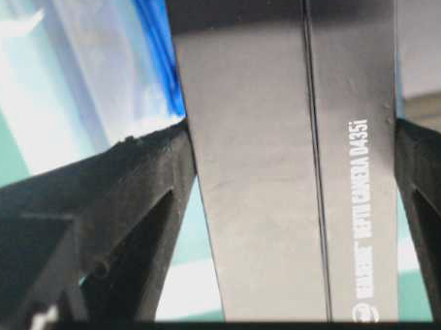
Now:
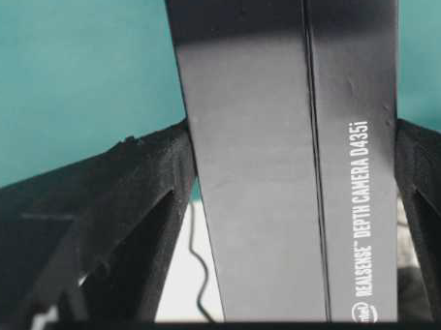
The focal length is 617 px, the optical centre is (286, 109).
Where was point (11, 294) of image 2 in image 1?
on the gripper
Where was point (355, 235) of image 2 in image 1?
moved
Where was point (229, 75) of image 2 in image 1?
moved
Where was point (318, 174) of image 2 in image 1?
moved
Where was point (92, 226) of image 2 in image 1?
on the gripper
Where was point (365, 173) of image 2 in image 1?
moved
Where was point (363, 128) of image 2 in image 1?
moved
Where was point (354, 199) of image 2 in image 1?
moved
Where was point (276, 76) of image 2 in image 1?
moved
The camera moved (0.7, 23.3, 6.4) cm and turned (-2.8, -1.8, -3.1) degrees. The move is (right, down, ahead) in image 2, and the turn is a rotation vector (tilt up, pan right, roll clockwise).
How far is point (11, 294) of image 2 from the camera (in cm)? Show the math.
Match in image 1: it moves with the camera, so can't triangulate
Depth ~ 9.1 cm
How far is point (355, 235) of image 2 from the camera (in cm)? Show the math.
Match in image 1: it moved, so can't triangulate
Depth ~ 16.6 cm
